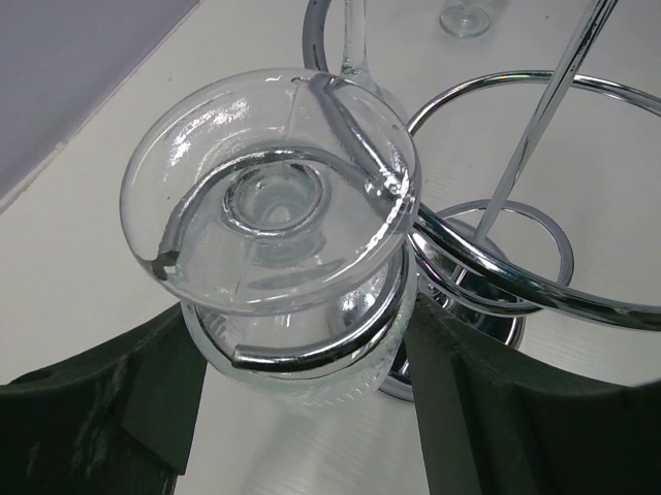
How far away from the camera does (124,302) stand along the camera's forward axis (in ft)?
1.072

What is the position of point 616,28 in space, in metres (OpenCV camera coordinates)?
(0.316, -0.251, 0.447)

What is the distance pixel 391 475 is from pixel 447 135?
298mm

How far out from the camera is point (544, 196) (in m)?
0.353

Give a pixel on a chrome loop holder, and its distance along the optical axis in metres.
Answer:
(352, 124), 0.086 metres

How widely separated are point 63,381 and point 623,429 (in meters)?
0.084

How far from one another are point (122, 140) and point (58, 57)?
9.2 cm

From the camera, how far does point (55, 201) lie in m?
0.377

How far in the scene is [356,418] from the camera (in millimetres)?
280

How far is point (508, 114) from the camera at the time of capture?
39.8cm

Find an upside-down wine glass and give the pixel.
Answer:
[270, 205]

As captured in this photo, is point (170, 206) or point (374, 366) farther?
point (374, 366)

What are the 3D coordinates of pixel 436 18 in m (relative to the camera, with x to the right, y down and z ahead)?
(0.121, -0.276, 0.471)

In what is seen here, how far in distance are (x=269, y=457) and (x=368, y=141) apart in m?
0.252

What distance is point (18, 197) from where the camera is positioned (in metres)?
0.382

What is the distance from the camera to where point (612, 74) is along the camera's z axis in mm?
415

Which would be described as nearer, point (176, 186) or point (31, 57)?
point (176, 186)

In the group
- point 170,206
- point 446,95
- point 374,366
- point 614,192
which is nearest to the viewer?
point 170,206

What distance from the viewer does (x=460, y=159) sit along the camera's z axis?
37.6 centimetres
